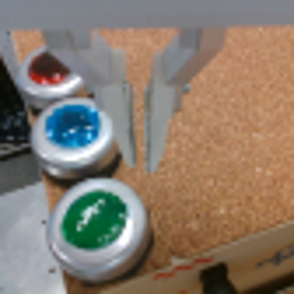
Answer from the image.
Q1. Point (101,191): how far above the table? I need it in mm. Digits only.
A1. 39

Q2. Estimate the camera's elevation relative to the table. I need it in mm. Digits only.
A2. 261

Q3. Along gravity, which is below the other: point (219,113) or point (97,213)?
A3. point (219,113)

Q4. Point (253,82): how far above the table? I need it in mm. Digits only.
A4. 0

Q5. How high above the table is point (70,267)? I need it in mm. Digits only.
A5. 30

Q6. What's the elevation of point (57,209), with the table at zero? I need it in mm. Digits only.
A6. 36

